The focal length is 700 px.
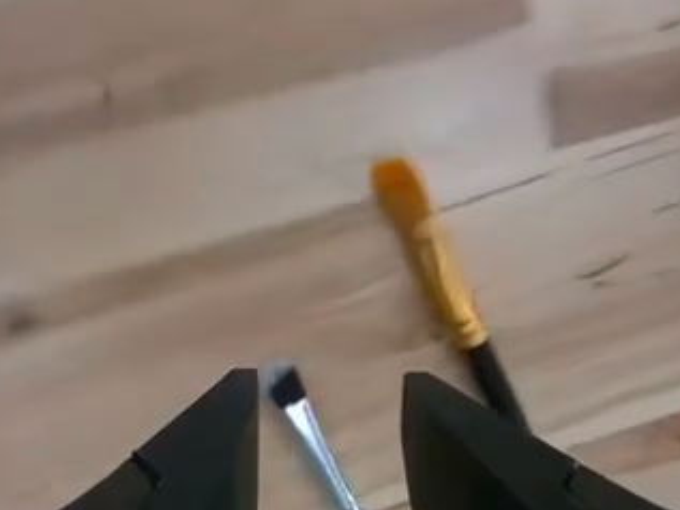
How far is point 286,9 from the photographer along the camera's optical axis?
0.182 meters

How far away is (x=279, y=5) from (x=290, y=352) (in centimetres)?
9.3

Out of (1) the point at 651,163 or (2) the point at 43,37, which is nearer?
(2) the point at 43,37

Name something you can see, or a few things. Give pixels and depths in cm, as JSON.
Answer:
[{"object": "thin silver-ferruled brush", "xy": [331, 470], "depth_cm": 20.4}]

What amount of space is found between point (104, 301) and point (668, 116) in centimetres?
17.4

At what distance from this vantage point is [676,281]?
0.764 feet

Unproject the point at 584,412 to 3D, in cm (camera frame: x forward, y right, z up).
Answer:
(23.1, 7.8, -5.1)

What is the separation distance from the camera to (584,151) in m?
0.215

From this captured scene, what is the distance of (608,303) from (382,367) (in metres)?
0.076

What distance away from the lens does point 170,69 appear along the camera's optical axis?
0.574 feet

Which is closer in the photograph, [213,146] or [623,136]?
[213,146]

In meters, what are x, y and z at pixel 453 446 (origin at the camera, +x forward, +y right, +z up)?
(0.080, 0.013, -0.022)

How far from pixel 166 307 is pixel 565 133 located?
0.412 ft

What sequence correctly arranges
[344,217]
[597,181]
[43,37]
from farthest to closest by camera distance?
[597,181] > [344,217] > [43,37]

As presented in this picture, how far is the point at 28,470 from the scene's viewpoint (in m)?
0.179

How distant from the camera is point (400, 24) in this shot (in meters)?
0.192

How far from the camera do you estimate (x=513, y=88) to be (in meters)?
0.205

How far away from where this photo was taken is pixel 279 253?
0.628 feet
